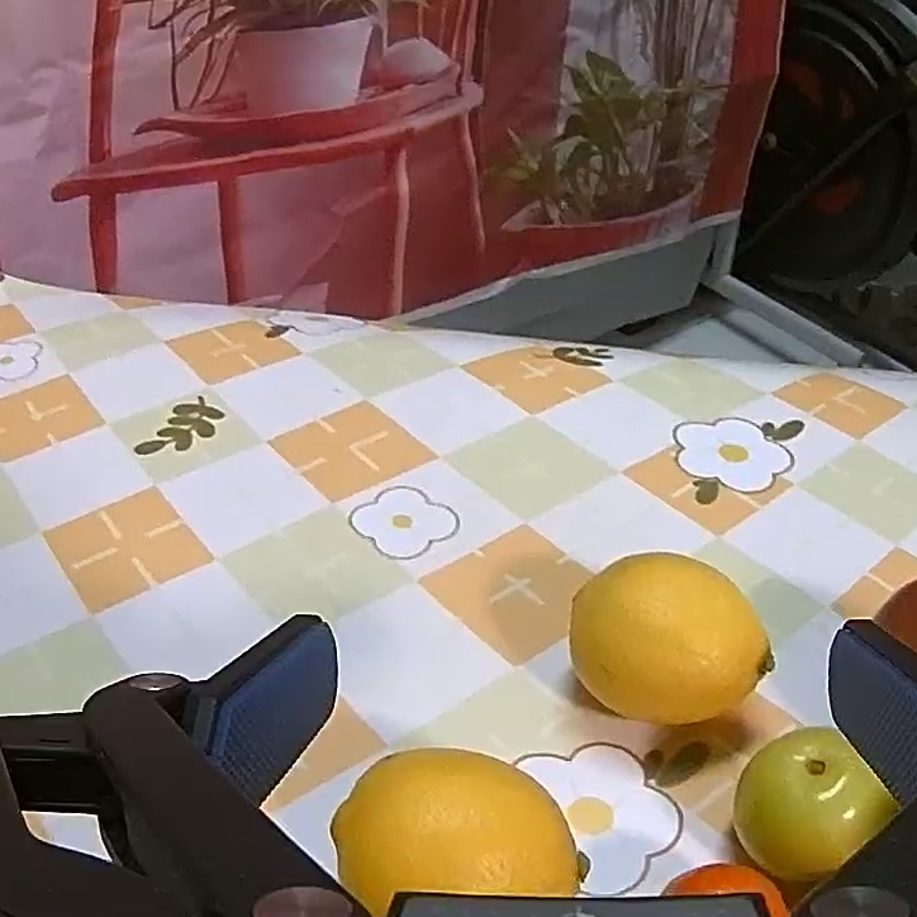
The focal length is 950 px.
(1) If the camera rolled a full turn around its lens axis, which side of the image would the lemon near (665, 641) be on, left or right?
Solution: right
(2) If I push the lemon from its left side, will it move toward the centre or away from the centre of the photo?
Solution: away from the centre
